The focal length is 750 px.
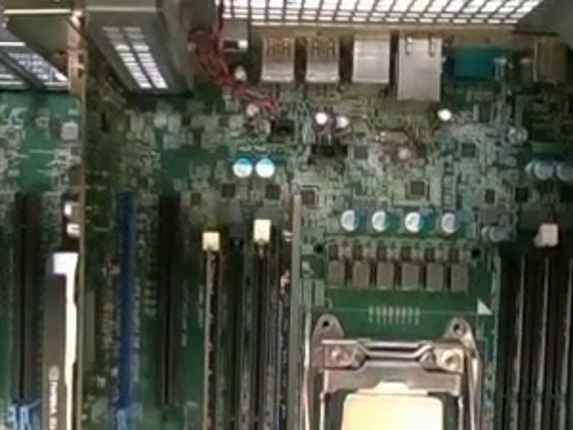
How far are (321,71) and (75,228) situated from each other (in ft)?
0.39

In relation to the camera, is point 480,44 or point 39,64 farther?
point 480,44

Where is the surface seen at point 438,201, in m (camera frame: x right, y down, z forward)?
(0.064, -0.005, 0.326)

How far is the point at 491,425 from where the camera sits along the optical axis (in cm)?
32.2

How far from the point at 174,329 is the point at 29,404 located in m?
0.07

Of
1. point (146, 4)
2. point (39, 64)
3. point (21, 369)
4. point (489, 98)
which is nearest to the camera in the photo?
point (146, 4)

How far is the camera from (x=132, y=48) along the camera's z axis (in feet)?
0.82

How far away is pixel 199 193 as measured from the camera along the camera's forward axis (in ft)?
1.05

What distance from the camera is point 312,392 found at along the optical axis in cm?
31.6

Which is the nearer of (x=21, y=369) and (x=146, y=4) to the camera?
(x=146, y=4)

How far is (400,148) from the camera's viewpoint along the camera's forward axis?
31.9cm

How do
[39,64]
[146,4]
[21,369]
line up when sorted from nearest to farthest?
[146,4] → [39,64] → [21,369]

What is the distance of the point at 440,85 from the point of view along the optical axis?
1.076ft

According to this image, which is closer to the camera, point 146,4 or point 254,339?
point 146,4

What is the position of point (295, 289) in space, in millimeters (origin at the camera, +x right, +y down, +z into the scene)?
(3, 31, 314)

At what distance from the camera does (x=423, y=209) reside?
326 millimetres

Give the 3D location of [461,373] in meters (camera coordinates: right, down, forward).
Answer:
(0.074, 0.067, 0.319)

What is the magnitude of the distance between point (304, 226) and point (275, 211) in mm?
14

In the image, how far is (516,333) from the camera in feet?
1.06

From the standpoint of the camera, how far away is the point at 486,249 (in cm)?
32.6

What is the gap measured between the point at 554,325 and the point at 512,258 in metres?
0.03

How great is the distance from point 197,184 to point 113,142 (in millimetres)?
46

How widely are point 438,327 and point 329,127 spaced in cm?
9.6
